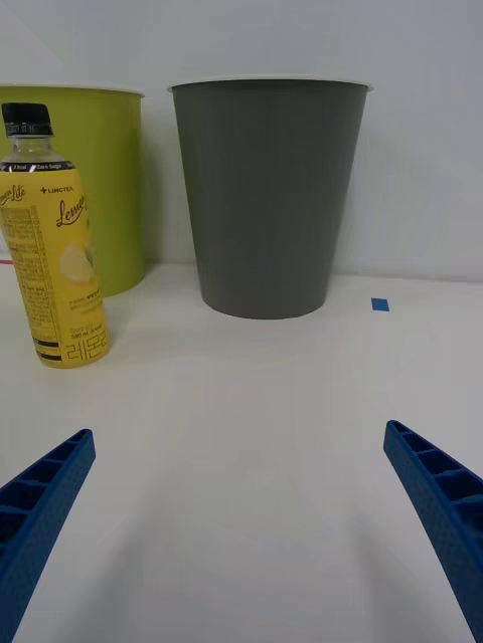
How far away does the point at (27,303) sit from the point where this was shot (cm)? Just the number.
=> 32.3
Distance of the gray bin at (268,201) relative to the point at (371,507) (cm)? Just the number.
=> 27.5
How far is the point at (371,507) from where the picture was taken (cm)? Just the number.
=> 22.1
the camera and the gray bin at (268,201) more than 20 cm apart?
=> Yes.
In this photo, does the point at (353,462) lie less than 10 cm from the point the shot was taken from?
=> No.
